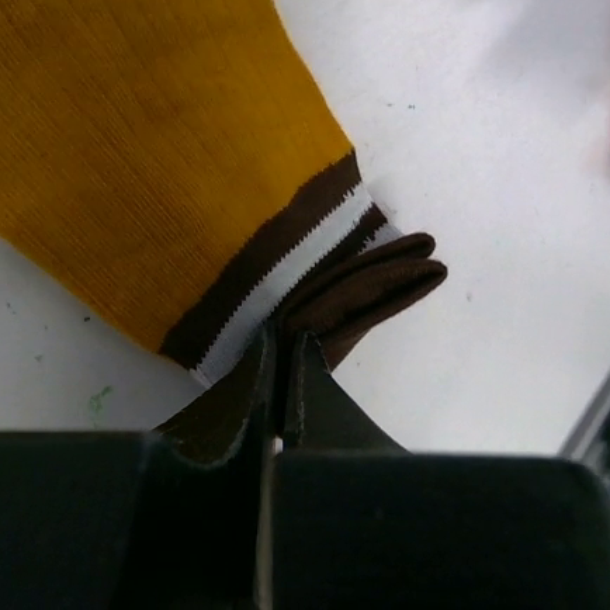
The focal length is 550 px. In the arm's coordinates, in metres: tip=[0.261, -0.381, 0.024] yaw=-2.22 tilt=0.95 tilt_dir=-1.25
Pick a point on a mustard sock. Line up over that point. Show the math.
Mustard sock: at (104, 120)
Where the gripper would land: (266, 332)
Offset right in the picture: about -0.047 m
Offset up in the picture: about 0.055 m
Picture right, in the arm's axes = (cos(yaw), sin(yaw)) = (cos(-2.22), sin(-2.22)) = (-0.605, -0.797)
Picture up, in the arm's axes = (-sin(yaw), cos(yaw)) = (0.797, -0.605)
Move = offset right * picture right + offset up * picture up = -0.047 * (-0.605, -0.797) + 0.055 * (0.797, -0.605) = (0.072, 0.004) m
Goal = tip + move = (0.261, -0.381) + (0.072, 0.004) = (0.333, -0.377) m
Distance to move = sqrt(0.072^2 + 0.004^2) = 0.072 m
Lined up before the move (within 0.02 m)? 0.072 >= 0.02, so no
